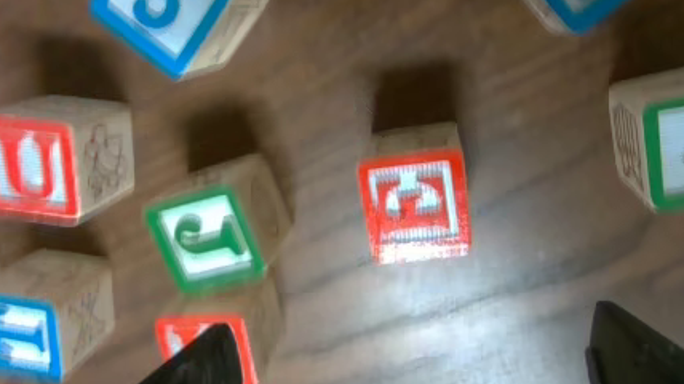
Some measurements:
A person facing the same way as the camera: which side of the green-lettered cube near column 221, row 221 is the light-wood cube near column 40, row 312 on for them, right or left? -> left
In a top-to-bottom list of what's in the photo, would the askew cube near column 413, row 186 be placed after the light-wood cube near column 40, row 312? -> no
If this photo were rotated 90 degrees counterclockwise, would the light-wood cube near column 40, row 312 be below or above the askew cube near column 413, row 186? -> below
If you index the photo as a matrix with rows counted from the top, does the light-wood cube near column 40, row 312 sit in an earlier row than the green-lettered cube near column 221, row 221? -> no
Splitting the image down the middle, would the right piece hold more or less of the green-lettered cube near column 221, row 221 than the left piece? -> less
